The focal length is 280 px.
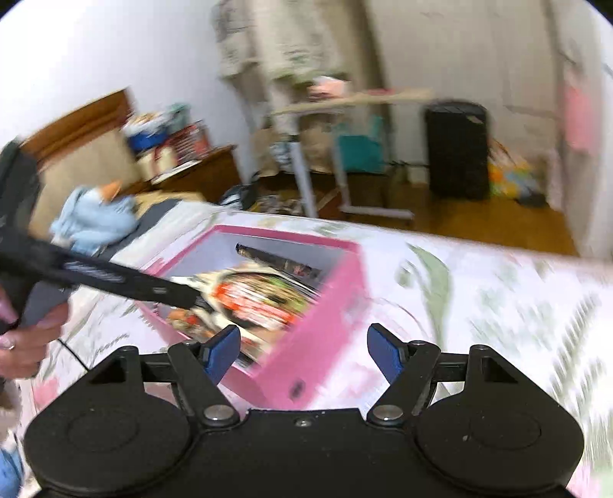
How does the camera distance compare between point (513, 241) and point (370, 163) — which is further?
point (370, 163)

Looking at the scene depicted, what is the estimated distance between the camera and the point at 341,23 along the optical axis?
3.938 feet

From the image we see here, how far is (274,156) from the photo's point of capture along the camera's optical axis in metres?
1.707

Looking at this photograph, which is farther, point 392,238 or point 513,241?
point 513,241

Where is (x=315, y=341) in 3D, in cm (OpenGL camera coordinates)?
(1.2, -7.6, -28.0)

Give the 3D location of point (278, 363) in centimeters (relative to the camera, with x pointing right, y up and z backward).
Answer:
(-2.2, -8.5, -23.7)

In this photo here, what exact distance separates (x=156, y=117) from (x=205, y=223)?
30.42 inches

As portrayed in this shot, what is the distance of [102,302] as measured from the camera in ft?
1.931

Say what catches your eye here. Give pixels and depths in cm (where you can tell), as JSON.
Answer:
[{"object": "light blue cloth", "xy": [95, 218], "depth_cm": 81.1}, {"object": "snack bag", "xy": [253, 303]}]

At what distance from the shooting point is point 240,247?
1.461 ft

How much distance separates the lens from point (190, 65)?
4.320 feet

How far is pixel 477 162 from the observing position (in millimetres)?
1173

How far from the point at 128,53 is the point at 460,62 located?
1.753 m

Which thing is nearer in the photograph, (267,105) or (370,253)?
(370,253)

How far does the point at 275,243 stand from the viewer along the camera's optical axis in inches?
15.60

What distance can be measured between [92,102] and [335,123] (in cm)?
122.4

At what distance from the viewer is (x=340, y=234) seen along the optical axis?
0.578 m

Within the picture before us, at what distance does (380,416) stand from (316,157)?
1.627 m
